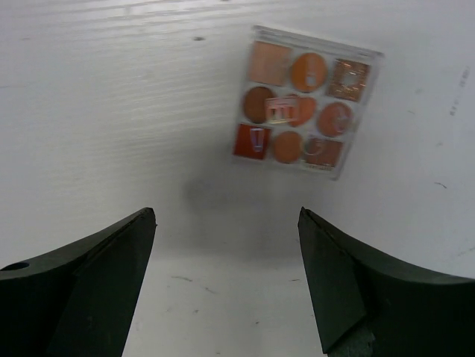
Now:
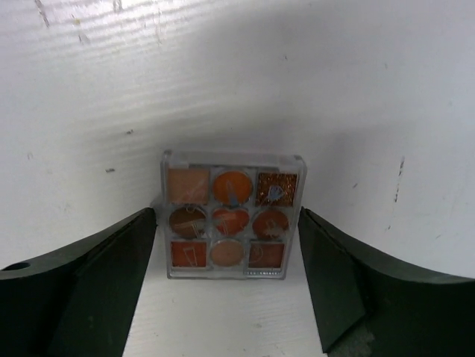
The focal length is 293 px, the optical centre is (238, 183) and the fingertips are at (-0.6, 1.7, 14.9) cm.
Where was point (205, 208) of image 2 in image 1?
[279, 91]
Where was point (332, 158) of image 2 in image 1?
[404, 57]
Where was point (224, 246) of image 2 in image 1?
[286, 138]
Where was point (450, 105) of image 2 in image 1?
out of view
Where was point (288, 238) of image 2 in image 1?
[348, 137]
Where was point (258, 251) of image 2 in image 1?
[317, 146]
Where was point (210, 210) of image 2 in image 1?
[282, 94]
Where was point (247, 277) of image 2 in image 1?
[302, 169]
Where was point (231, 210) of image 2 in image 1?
[302, 97]
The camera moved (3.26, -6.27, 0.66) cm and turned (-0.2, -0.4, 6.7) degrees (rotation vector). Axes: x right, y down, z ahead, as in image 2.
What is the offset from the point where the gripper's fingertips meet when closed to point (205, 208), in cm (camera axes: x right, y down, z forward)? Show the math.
In image 1: (279, 91)
Lens distortion: small
Without the rotation = (279, 91) rotated by (0.2, 0.4, -6.7) degrees = (270, 86)
Shift in y = 86 − 208 = -122 px
Pixels from centre = 86 − 183 = -97 px
Depth = (focal length × move down − pixels from centre × move ahead) ÷ shift = (293 × (-6.27) − (-97) × 0.66) ÷ (-122) = (-1837.11 − (-64.02)) ÷ (-122) = -1773.09 ÷ (-122) = 14.5 cm
Right of the camera = (x − centre x) × depth ÷ focal length = (205 − 238) × 14.5 ÷ 293 = -1.6 cm
Down from the camera = (y − centre y) × depth ÷ focal length = (208 − 183) × 14.5 ÷ 293 = 1.2 cm
Offset = (right, down, depth) − fingertips = (-1.6, 1.2, 14.5) − (-0.6, 1.7, 14.9) = (-1.0, -0.5, -0.4) cm
Would the fingertips close on that exact spot? yes
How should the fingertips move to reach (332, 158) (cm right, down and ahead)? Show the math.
In image 1: (404, 57)
Lens distortion: small
Without the rotation = (404, 57) rotated by (0.2, 0.4, -6.7) degrees = (391, 37)
Shift in y = 37 − 158 = -121 px
Pixels from centre = 37 − 183 = -146 px
Depth = (focal length × move down − pixels from centre × move ahead) ÷ shift = (293 × (-6.27) − (-146) × 0.66) ÷ (-121) = (-1837.11 − (-96.36)) ÷ (-121) = -1740.75 ÷ (-121) = 14.4 cm
Right of the camera = (x − centre x) × depth ÷ focal length = (332 − 238) × 14.4 ÷ 293 = 4.6 cm
Down from the camera = (y − centre y) × depth ÷ focal length = (158 − 183) × 14.4 ÷ 293 = -1.2 cm
Offset = (right, down, depth) − fingertips = (4.6, -1.2, 14.4) − (-0.6, 1.7, 14.9) = (5.2, -2.9, -0.5) cm
Would the fingertips close on that exact spot? no
